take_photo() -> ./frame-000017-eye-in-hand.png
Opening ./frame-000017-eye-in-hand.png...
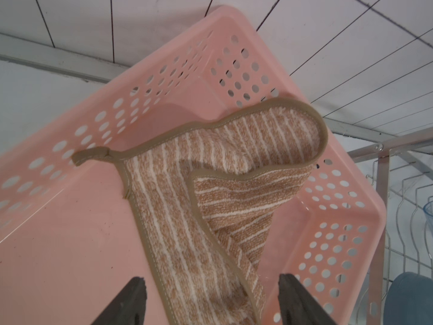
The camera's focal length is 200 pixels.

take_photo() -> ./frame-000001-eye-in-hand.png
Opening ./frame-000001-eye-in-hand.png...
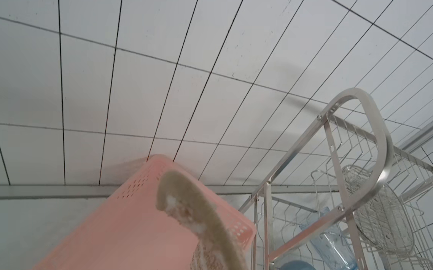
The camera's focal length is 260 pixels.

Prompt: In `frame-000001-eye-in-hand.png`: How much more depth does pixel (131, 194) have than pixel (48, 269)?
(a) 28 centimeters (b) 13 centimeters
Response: b

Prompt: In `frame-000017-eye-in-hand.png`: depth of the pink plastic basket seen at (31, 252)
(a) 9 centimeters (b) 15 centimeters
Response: b

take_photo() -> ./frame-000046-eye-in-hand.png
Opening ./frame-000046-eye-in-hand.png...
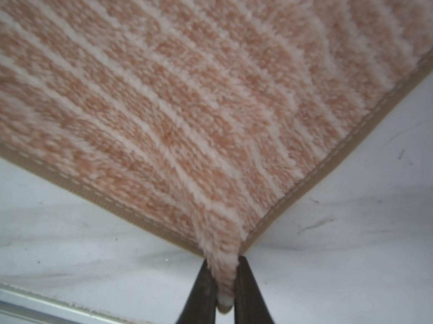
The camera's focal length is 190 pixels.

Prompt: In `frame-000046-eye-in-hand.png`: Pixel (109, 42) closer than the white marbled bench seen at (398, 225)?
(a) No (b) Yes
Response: b

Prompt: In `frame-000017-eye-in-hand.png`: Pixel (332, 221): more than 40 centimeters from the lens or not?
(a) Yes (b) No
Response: b

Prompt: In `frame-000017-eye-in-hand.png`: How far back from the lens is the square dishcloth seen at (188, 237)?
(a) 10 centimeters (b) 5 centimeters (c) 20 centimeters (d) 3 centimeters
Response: c

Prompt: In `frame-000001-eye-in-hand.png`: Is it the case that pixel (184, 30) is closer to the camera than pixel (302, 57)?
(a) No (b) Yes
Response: b

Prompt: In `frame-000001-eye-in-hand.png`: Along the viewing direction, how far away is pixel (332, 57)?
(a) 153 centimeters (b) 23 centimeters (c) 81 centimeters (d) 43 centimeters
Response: d

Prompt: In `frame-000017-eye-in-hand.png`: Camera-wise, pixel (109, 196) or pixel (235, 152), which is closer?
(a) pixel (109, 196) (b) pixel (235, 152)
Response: a

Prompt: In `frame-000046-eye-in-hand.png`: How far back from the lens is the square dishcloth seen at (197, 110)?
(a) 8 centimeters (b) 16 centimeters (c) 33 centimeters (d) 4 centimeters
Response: a

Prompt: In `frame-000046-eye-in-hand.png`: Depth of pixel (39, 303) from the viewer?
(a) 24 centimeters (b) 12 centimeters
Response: b

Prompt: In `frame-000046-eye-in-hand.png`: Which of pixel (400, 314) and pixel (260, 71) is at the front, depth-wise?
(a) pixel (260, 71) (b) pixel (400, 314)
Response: a

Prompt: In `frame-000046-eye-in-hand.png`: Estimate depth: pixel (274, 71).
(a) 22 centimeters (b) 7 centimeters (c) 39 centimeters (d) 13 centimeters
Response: b

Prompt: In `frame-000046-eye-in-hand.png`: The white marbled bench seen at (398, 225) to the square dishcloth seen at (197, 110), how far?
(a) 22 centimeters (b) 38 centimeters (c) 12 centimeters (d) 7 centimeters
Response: c

